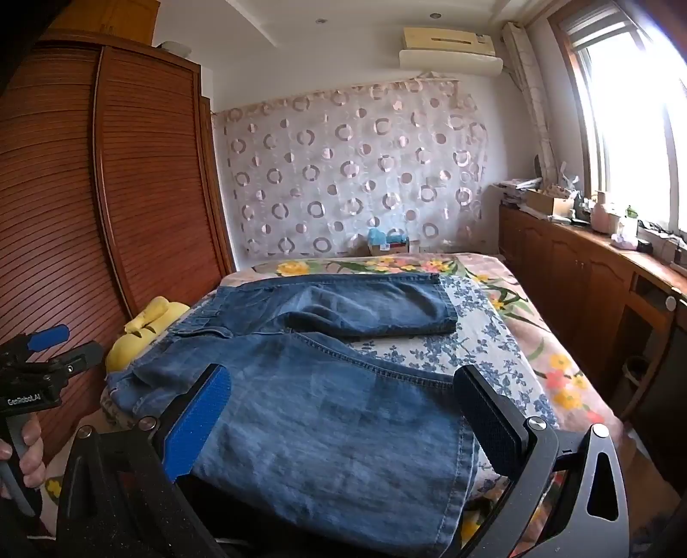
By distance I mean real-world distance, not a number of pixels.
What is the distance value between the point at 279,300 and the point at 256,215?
6.831 feet

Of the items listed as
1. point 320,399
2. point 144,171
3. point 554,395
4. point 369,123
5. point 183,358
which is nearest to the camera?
point 320,399

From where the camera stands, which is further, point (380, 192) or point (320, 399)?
point (380, 192)

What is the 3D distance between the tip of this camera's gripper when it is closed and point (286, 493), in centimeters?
9.9

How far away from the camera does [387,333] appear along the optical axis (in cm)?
29.6

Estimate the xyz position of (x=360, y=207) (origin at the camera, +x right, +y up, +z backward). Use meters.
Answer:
(0.178, 0.739, -2.087)

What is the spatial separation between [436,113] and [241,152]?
1.69 m

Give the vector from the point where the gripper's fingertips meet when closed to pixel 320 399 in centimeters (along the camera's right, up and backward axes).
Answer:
(-1.6, -4.8, -7.9)

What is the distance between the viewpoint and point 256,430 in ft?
0.59

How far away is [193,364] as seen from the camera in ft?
0.81

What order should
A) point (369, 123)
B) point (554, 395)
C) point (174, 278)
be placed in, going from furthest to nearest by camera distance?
point (369, 123) > point (174, 278) > point (554, 395)

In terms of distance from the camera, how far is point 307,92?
1733mm

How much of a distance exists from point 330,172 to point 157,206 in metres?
1.43

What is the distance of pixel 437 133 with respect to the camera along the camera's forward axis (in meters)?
1.71

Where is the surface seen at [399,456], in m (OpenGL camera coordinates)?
(0.041, -0.107, -0.153)

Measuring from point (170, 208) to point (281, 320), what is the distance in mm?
1096

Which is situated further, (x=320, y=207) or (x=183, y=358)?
(x=320, y=207)

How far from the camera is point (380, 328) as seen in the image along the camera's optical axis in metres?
0.30

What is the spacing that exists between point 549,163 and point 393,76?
1387 millimetres

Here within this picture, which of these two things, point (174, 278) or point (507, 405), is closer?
point (507, 405)

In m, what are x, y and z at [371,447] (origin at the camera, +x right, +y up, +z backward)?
(0.023, -0.104, -0.164)

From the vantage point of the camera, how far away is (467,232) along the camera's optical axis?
196.5cm

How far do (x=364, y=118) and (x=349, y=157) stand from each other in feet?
1.19

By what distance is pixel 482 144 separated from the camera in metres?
1.65

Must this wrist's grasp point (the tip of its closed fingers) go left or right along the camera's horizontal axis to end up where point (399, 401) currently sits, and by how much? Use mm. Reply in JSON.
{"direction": "right", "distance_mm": 49}

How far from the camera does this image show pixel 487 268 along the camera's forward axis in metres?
1.19

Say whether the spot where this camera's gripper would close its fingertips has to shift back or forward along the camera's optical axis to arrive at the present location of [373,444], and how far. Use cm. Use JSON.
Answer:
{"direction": "forward", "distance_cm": 3.7}
